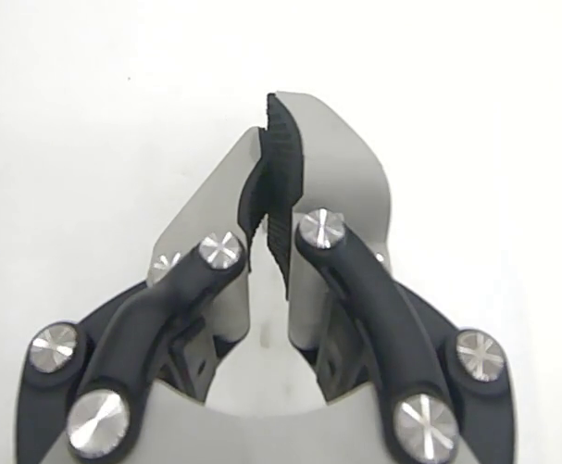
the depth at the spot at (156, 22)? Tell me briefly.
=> About 274 millimetres.
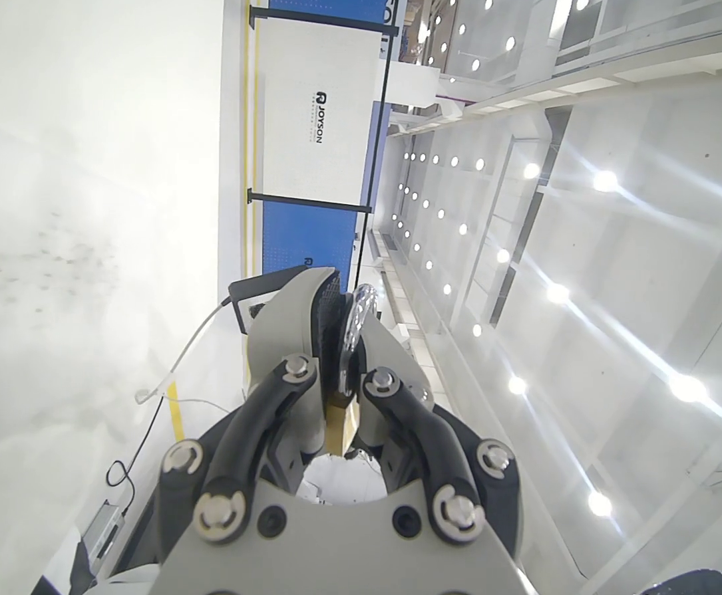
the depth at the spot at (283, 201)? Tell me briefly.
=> About 3039 millimetres.
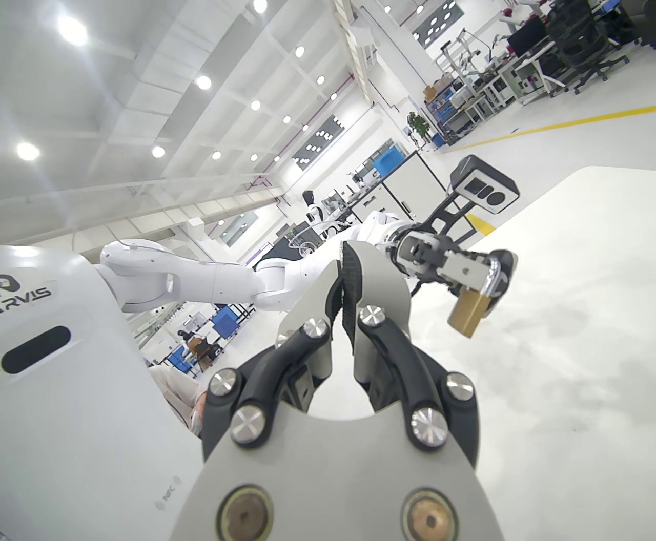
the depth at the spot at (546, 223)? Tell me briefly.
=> About 460 millimetres.
